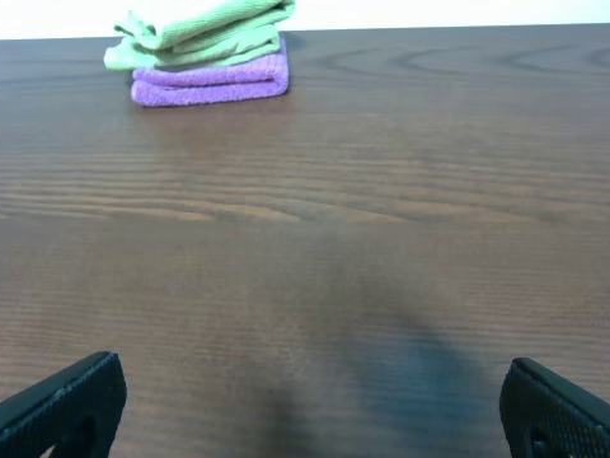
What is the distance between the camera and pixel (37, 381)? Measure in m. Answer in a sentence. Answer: Pixel (37, 381) is at a depth of 0.214 m.
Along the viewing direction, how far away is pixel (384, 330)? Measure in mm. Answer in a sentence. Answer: From where the picture was taken, pixel (384, 330) is about 223 mm away.
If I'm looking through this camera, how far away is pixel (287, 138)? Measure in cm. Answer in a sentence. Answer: The distance between the lens and pixel (287, 138) is 36.1 cm.
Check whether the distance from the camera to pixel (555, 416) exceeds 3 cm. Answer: yes
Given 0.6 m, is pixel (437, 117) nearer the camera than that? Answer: yes
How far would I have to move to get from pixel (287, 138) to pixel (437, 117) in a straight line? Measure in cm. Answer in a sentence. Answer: From pixel (287, 138) to pixel (437, 117) it is 13.6 cm.
